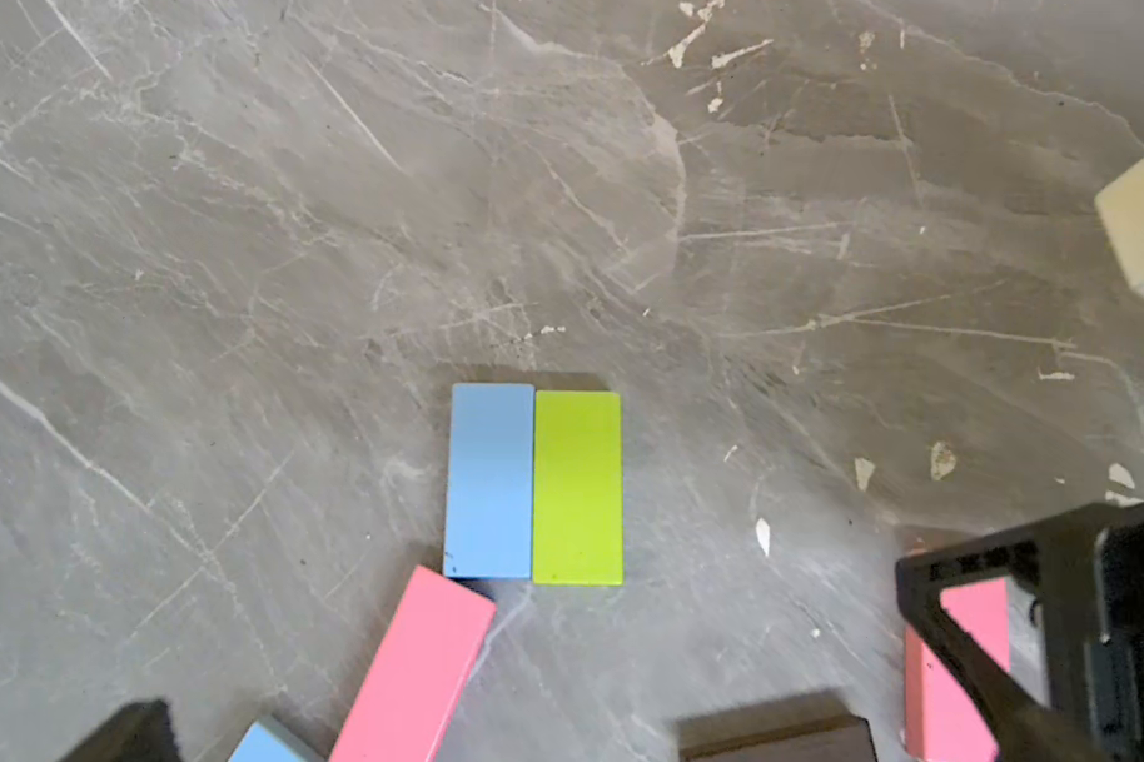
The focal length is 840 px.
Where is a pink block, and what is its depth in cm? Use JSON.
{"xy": [433, 637], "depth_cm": 26.6}
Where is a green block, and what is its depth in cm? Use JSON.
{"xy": [576, 502], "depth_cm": 28.2}
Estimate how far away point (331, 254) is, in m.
0.323
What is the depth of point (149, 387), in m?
0.303
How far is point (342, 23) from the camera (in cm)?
35.7
